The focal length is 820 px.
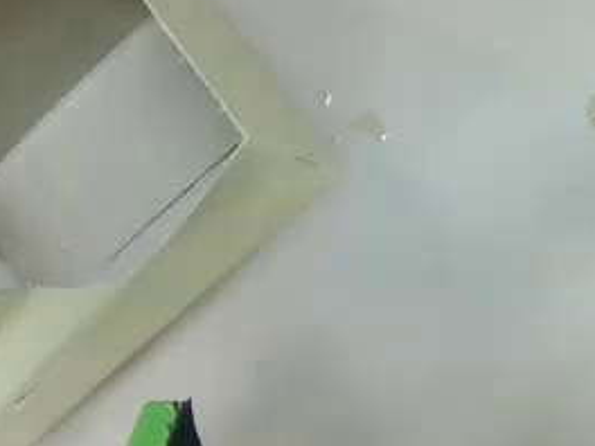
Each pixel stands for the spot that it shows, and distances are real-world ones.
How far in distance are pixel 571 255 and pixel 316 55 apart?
0.10 metres

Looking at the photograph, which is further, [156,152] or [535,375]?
[156,152]

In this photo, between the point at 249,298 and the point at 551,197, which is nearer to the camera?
the point at 551,197

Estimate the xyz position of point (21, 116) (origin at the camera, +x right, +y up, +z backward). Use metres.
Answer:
(-0.094, 0.035, -0.264)

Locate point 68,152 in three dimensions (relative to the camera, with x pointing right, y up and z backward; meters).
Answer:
(-0.079, 0.024, -0.274)

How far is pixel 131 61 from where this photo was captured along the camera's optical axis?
26.8 cm

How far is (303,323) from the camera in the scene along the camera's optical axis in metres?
0.25

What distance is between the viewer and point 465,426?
0.768ft

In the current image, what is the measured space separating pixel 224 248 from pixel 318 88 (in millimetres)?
58

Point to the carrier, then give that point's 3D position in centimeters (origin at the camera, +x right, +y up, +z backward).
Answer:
(127, 316), at (-4.9, -2.6, -22.8)

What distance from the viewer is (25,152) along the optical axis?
0.916 feet

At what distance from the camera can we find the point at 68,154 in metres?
0.27

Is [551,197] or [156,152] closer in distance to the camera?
[551,197]

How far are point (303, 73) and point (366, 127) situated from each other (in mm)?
27

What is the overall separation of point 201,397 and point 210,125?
8.7cm

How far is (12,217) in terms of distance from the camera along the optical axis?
0.28 meters

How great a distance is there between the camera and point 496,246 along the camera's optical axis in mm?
233

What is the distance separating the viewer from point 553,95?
229 millimetres
